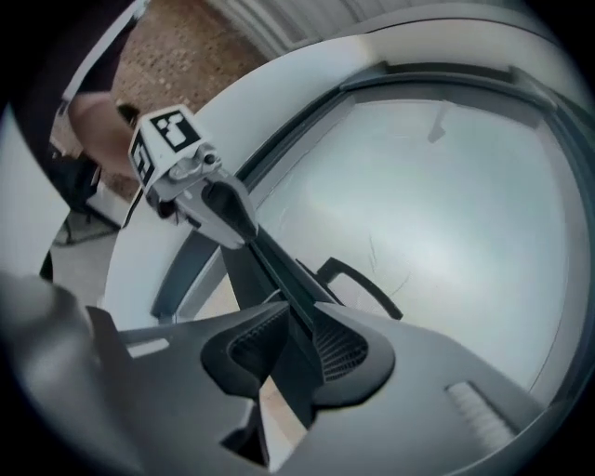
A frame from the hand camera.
I'm trying to tell which is farther from the camera, the handle seen at column 358, row 278 or the point at column 341, row 168. Answer in JSON.
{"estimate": "point at column 341, row 168"}
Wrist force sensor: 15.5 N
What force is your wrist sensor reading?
15.5 N
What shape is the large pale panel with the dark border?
It looks roughly rectangular with rounded corners, bent by the wide-angle lens.
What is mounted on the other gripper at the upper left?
A white block with black-and-white square markers is on it.
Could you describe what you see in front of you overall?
My gripper's jaws are in the foreground, near a large, pale, smooth panel with a dark border. Another gripper, with black-and-white square markers on it, is at the upper left. Part of a person and a brown speckled floor are visible behind it.
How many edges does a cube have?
Twelve edges
